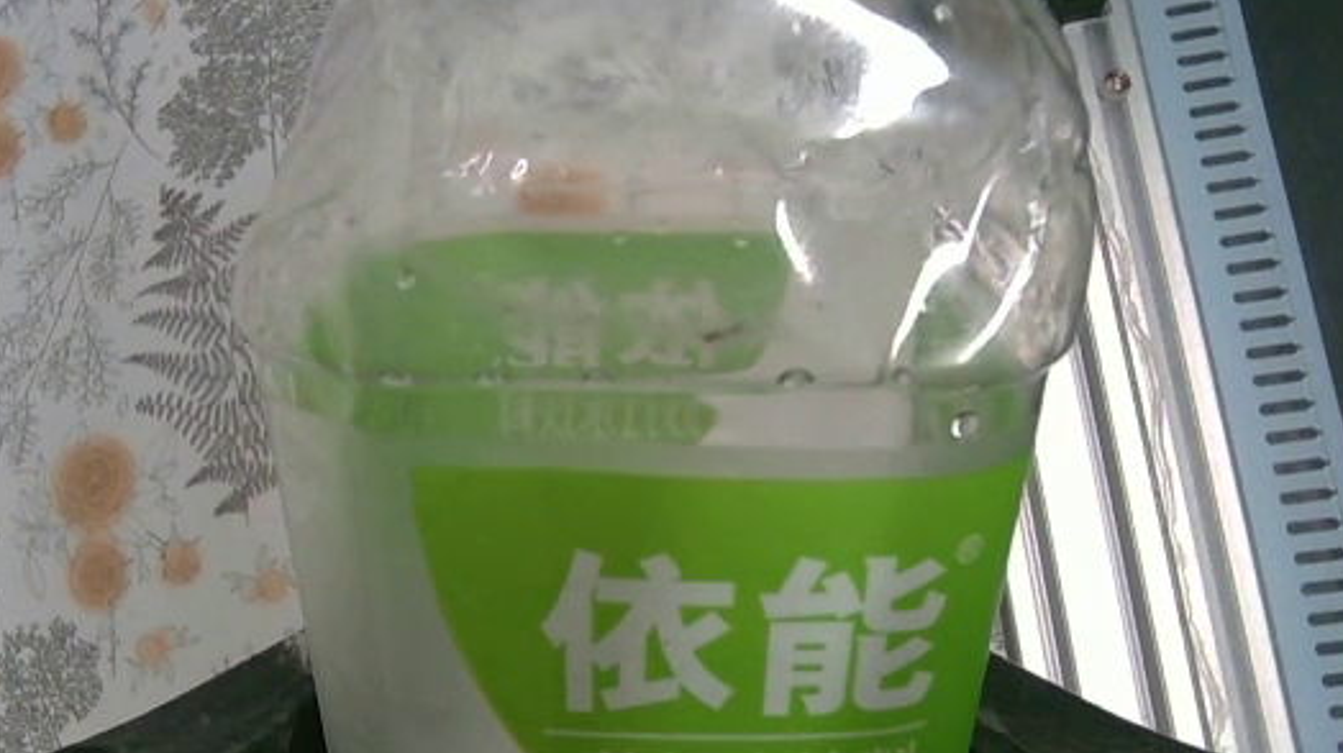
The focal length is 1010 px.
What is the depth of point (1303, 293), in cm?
37.7
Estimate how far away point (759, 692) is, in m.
0.064
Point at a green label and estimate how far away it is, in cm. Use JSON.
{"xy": [734, 664], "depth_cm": 6.3}
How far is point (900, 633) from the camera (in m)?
0.064
